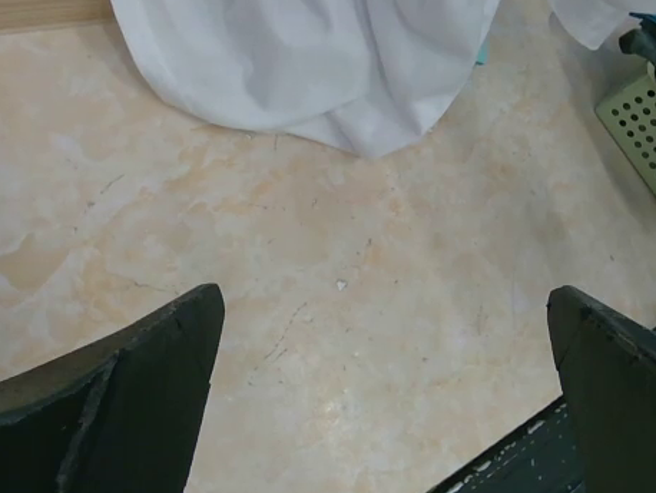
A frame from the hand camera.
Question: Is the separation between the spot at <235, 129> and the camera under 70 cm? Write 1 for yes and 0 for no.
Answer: 1

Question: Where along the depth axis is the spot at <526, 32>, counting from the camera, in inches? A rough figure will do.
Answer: 23 in

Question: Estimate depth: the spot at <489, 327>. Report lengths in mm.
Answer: 472 mm

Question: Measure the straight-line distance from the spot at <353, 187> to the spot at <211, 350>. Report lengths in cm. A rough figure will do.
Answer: 32 cm

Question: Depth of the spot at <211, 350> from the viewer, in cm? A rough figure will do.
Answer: 15 cm

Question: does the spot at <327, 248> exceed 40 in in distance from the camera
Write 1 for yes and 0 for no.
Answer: 0

